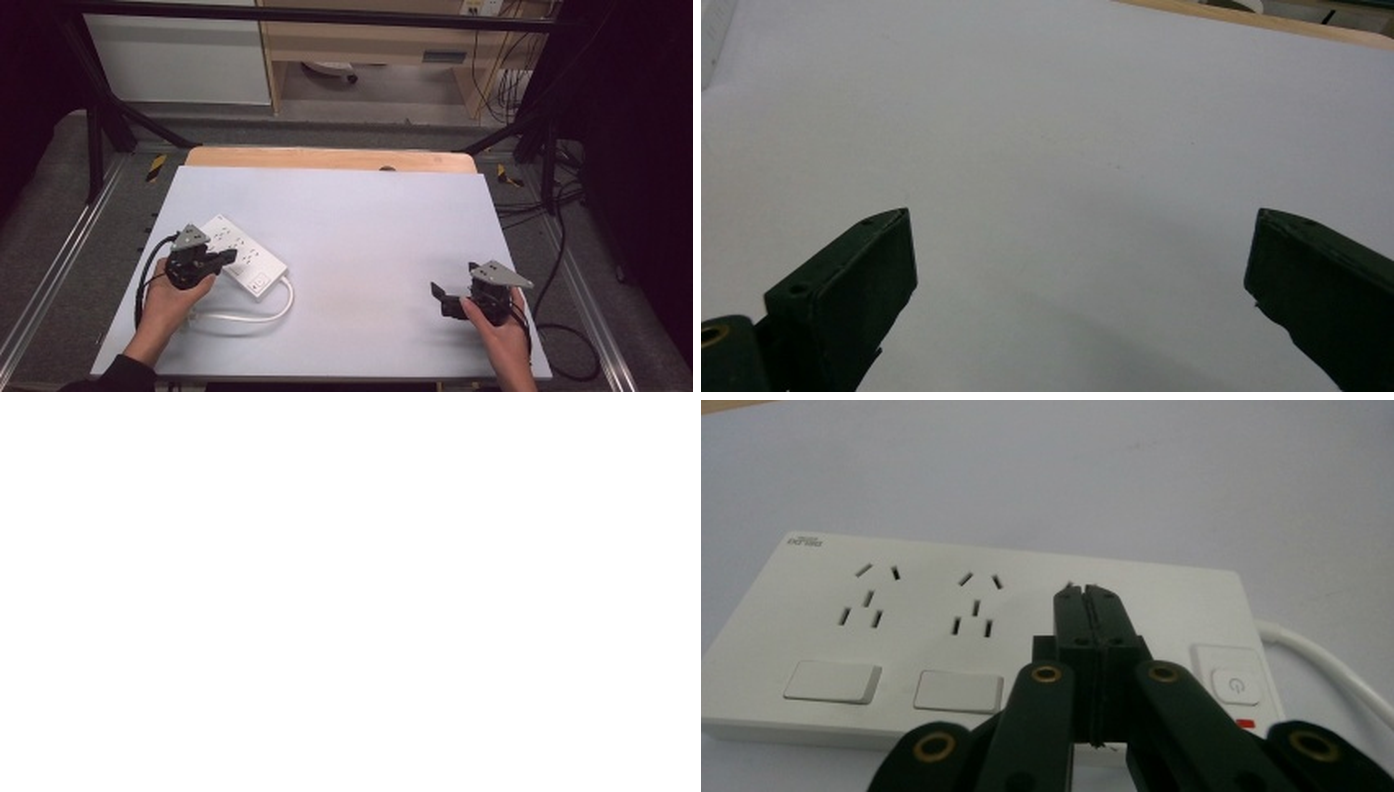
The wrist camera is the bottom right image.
- more remote of the power button at (1234, 687) and the spot at pixel (1062, 662): power button at (1234, 687)
- depth to the spot at pixel (835, 661) (cm): 12.8
- Distance (the spot at pixel (1008, 678), the power button at (1234, 687)) (cm): 8.5
- viewer distance to the spot at pixel (770, 426) (cm): 24.2
- the spot at pixel (851, 745) depth estimate (cm): 12.9
- deeper of the spot at pixel (1357, 616) and the spot at pixel (857, 593): spot at pixel (1357, 616)
- distance camera to the spot at pixel (1008, 678) (cm): 13.0
